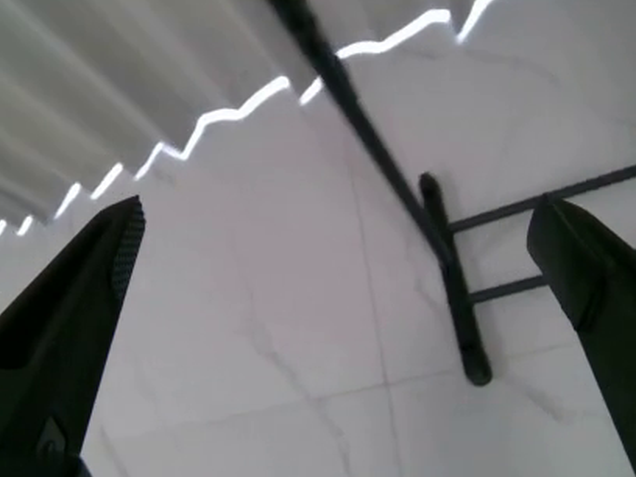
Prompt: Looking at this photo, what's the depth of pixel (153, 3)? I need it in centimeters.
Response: Roughly 107.3 centimeters

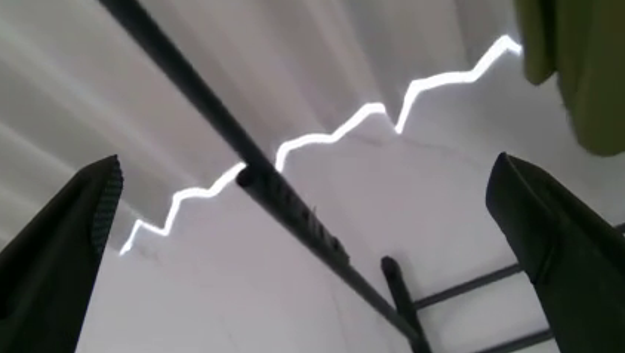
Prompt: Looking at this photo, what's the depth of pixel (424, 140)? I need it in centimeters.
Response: Roughly 129.5 centimeters

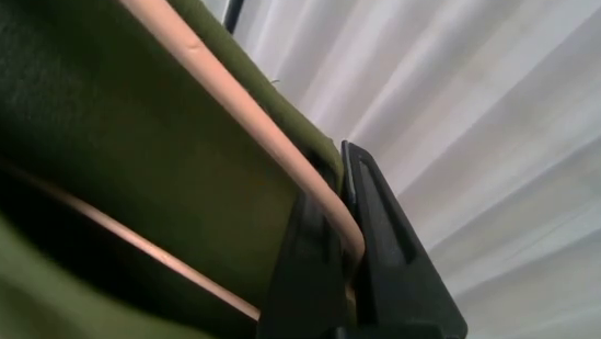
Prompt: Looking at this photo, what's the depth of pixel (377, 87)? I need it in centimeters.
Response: Roughly 114.7 centimeters

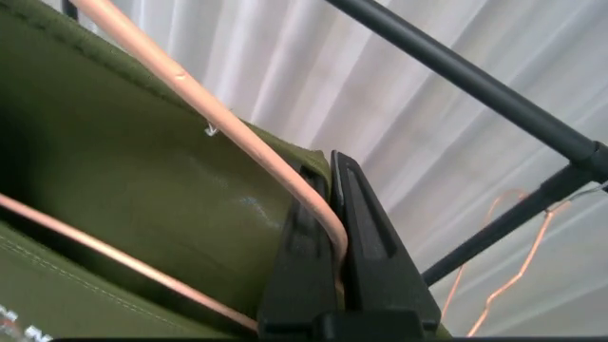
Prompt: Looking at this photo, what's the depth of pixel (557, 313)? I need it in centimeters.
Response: Roughly 104.8 centimeters

